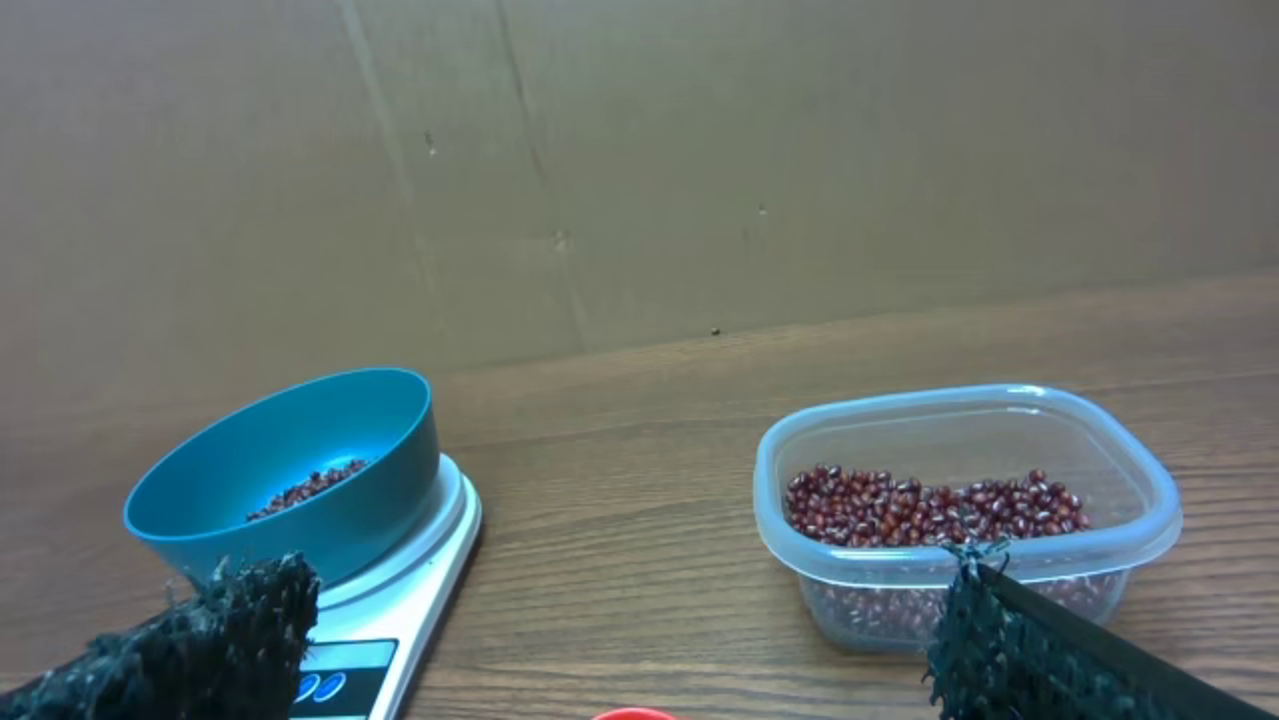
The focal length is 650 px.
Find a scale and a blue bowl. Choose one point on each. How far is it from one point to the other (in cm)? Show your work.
Scale: pixel (384, 609), depth ≈ 34.6 cm
Blue bowl: pixel (356, 413), depth ≈ 44.9 cm
Gap across the image ≈ 11.3 cm
Depth gap = 44.9 − 34.6 = 10.3 cm
Distance = √(gap across the image² + depth gap²) = √(11.3² + 10.3²) = 15.3 cm
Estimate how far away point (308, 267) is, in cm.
67.6
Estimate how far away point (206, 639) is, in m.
0.071
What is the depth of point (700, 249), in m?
0.608
